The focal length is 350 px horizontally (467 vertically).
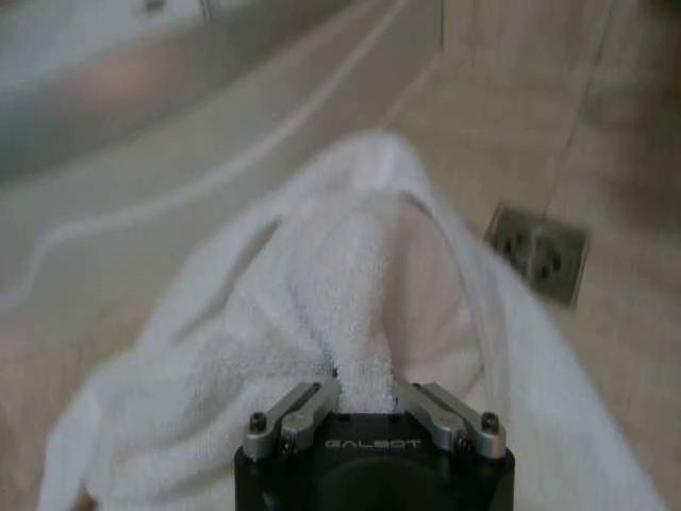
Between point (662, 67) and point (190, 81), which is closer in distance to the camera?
point (190, 81)

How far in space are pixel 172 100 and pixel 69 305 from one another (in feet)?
0.77

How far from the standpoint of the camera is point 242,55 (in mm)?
407

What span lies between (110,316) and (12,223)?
124mm

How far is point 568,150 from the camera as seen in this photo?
19.72 inches

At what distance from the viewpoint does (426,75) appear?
713 millimetres

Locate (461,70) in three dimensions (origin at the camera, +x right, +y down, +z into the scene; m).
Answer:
(0.235, -0.289, 0.695)

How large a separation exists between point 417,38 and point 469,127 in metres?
0.20

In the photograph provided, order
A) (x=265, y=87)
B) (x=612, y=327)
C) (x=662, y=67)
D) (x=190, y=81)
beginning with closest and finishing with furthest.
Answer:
(x=612, y=327)
(x=190, y=81)
(x=265, y=87)
(x=662, y=67)

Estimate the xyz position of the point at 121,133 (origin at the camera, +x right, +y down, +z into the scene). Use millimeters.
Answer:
(-240, -103, 366)

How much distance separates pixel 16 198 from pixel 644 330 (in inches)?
25.25

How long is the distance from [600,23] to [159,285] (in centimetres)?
75.9

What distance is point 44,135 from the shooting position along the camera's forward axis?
0.34 meters

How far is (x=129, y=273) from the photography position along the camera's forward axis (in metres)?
0.43

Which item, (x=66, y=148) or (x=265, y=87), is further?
(x=265, y=87)

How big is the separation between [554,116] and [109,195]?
64.0cm

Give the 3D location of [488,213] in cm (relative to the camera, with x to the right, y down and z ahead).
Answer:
(19.0, -4.7, 45.4)

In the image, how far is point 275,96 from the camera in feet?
1.47

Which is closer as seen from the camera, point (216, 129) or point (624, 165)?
point (216, 129)

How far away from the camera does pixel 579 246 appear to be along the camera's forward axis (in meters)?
0.40

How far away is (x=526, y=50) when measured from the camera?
65.8 cm

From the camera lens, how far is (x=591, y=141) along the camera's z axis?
1.655ft

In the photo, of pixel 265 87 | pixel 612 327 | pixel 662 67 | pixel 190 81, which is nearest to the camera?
pixel 612 327
